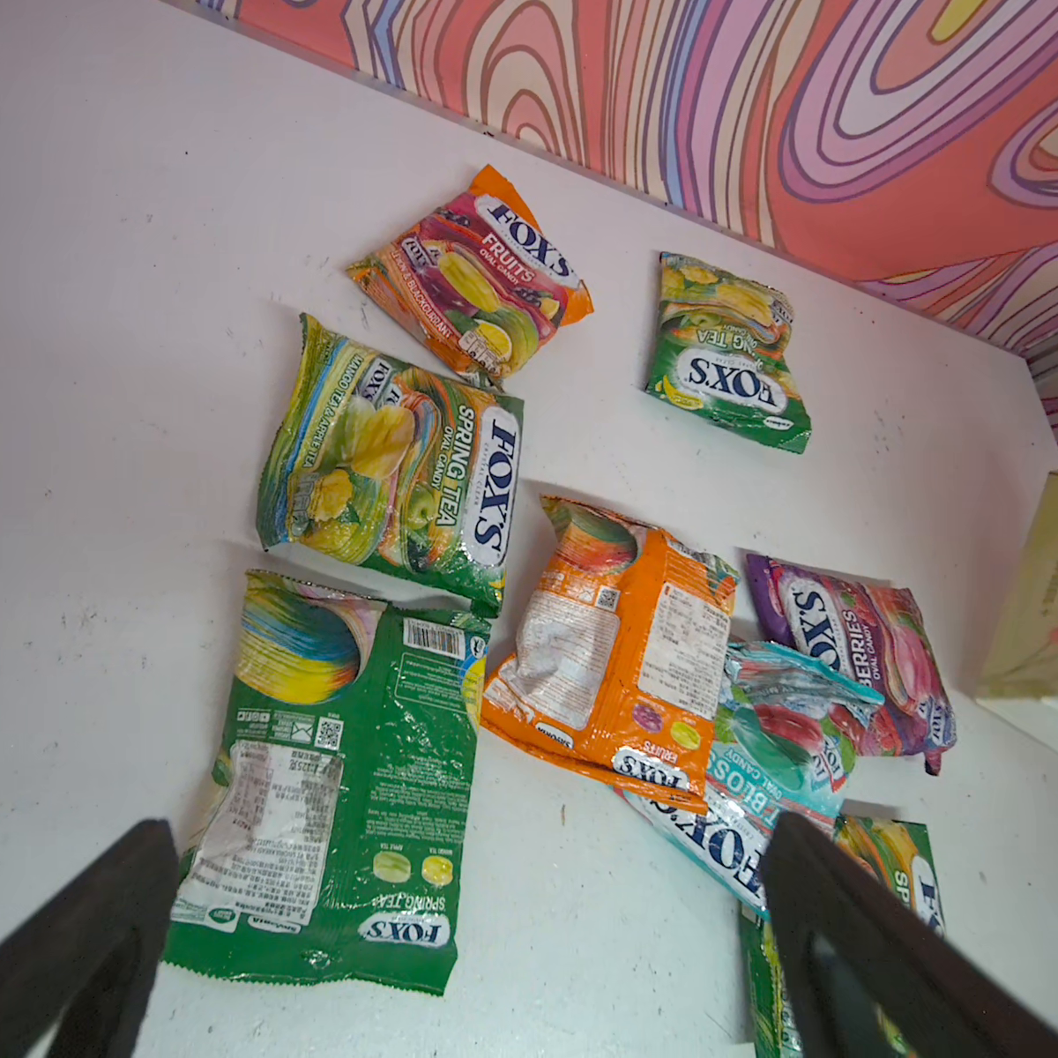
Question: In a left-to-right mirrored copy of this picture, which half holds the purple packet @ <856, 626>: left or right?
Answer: Left.

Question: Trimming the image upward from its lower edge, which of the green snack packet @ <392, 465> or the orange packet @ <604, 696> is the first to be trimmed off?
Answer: The orange packet.

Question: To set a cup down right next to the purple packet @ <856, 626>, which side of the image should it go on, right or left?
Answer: Right.

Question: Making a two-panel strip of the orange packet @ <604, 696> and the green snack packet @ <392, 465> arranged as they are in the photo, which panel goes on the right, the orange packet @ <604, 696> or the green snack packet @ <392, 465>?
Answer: The orange packet.

